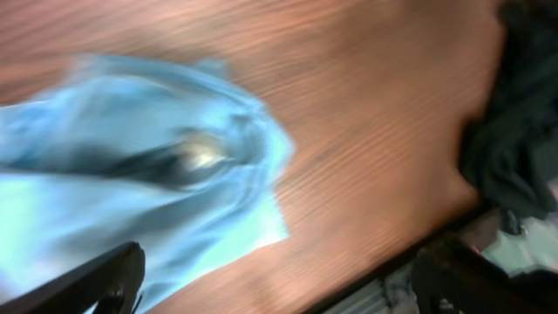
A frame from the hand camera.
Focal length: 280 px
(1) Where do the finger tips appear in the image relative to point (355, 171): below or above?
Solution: below
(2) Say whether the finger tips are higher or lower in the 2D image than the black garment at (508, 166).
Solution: lower
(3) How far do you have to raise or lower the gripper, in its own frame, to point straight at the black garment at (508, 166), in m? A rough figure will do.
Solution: down 0.11
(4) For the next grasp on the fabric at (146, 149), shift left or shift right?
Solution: left
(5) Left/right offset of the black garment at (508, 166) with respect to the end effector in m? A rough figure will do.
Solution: right 0.31
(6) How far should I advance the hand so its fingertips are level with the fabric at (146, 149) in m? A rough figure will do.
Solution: 0.14
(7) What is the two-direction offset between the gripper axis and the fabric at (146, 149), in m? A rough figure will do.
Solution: left 0.11; down 0.02
